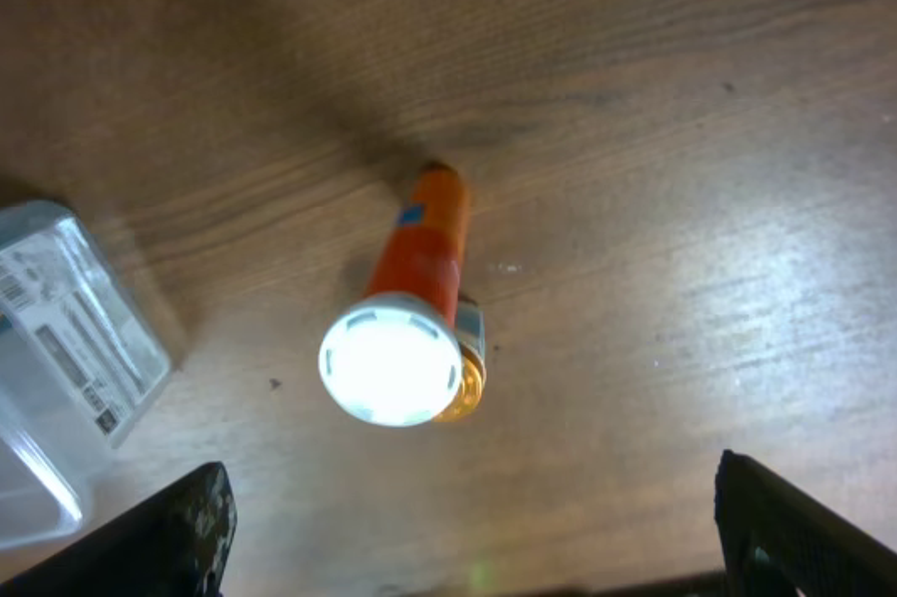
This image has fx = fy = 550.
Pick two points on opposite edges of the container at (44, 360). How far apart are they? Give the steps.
True size ≈ 15.0 cm
Opposite edges: (44, 202), (44, 538)
Size in the image = 538 - 202 = 336 px
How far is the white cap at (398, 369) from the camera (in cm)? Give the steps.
True size ≈ 3.3 cm
Opposite edges: (344, 315), (441, 411)
Size in the image = √((441 - 344)² + (411 - 315)²) = 136 px
Depth = focal length · true size / size in the image = 550 · 3.3 / 136 = 13.3 cm
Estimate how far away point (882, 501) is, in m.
0.32
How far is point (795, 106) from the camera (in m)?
0.22
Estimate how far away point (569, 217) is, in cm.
25.0
